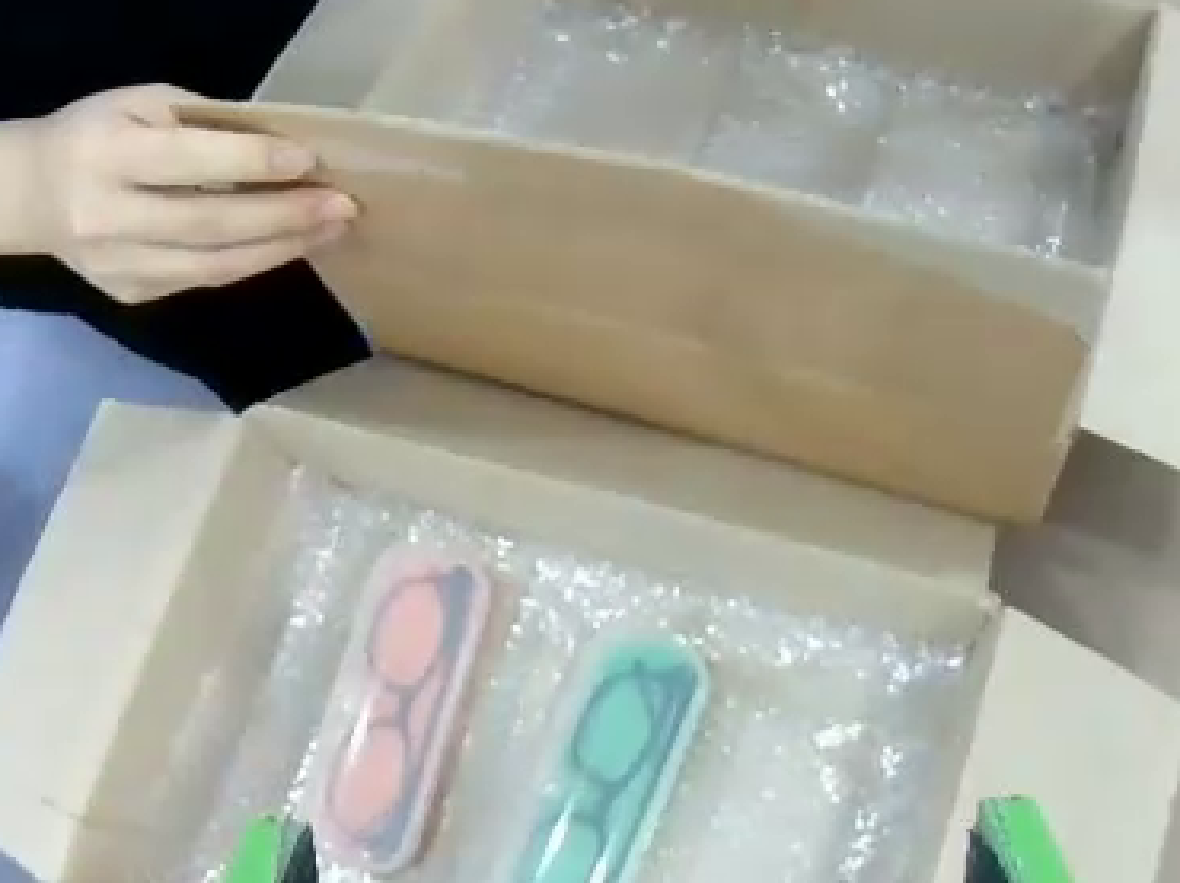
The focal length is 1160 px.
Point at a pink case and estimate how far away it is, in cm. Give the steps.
Pixel: (419, 626)
Edges: (355, 866), (436, 554)
Apparent size = √((436 - 355)² + (866 - 554)²) = 322 px
Physical size ≈ 15.7 cm
Depth = focal length · physical size / apparent size = 1160 · 15.7 / 322 = 56.6 cm
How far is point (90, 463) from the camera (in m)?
0.575
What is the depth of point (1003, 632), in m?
0.445
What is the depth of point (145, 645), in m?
0.512
